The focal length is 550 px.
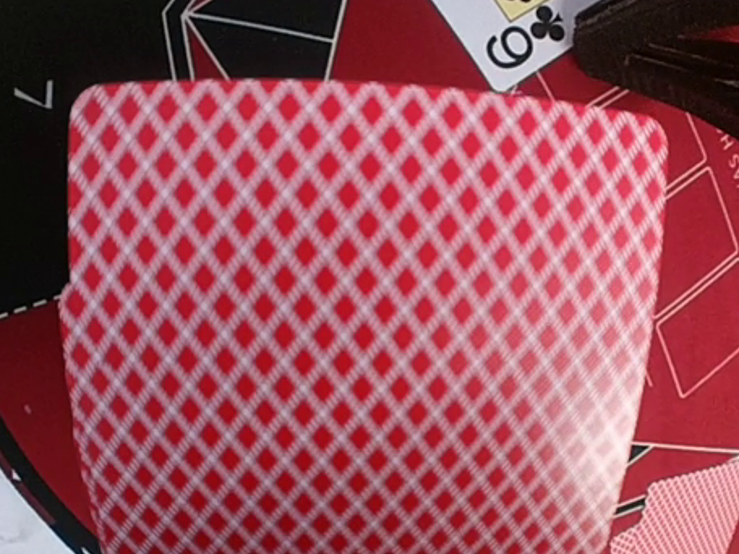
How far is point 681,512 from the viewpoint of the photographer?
0.629 ft

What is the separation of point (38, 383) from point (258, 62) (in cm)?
11.8

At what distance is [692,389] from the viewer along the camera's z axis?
0.588ft

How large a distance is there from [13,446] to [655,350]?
0.732 feet

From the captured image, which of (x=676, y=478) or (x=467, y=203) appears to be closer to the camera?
(x=467, y=203)

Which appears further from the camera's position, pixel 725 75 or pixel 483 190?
pixel 725 75

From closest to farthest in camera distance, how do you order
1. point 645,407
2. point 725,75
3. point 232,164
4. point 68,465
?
point 232,164, point 725,75, point 68,465, point 645,407

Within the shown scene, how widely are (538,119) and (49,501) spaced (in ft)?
0.623

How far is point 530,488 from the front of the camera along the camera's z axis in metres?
0.057

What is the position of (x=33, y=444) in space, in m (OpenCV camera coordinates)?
(-0.111, 0.055, 0.152)

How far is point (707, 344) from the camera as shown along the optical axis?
0.176 m

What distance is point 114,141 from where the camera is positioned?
4.7 centimetres

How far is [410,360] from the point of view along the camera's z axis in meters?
0.053

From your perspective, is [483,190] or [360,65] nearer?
[483,190]

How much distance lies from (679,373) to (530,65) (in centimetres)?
12.1

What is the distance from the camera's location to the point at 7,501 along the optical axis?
156 millimetres

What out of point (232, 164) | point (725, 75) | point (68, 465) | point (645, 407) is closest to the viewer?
point (232, 164)

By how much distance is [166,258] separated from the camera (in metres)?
0.050

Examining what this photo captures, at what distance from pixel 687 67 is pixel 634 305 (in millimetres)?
122

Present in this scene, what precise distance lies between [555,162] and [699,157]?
147 millimetres

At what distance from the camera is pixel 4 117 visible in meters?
0.131

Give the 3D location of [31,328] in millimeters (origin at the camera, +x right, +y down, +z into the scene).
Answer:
(-103, 15, 145)

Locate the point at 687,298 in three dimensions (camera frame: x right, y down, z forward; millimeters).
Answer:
(112, 7, 171)
